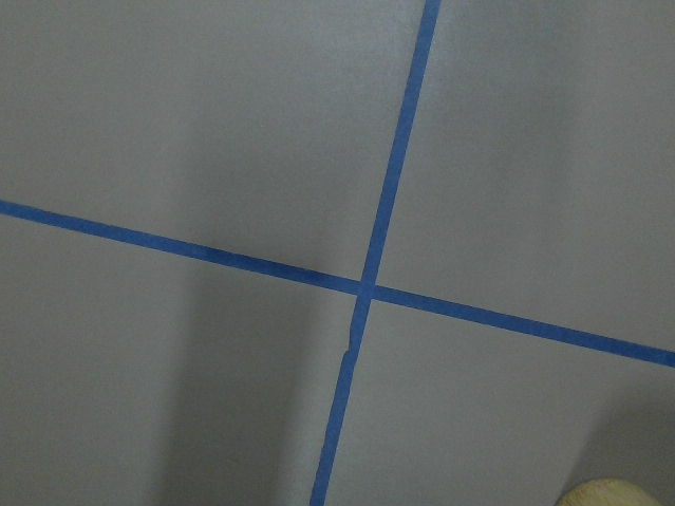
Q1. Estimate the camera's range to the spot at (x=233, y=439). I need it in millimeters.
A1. 345 mm

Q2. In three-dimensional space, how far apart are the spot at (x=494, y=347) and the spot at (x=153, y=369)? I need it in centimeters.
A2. 23.9 cm

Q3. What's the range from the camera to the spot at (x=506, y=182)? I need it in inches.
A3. 13.0 in

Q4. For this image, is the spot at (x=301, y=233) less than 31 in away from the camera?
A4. yep

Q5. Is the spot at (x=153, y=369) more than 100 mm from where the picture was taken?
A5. yep

